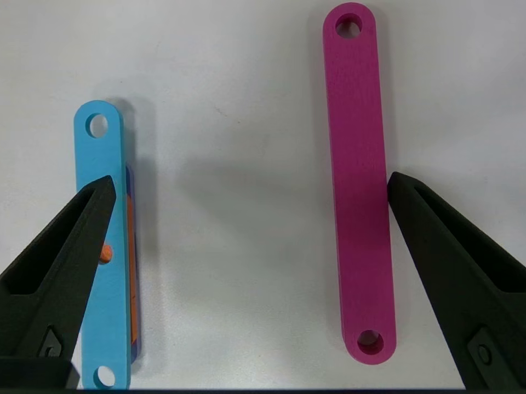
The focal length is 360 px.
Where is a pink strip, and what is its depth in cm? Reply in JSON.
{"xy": [358, 186], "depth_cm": 12.5}
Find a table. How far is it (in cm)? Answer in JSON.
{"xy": [251, 179], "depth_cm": 13.9}
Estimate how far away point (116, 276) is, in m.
0.139
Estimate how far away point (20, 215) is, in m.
0.160
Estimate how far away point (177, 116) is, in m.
0.144
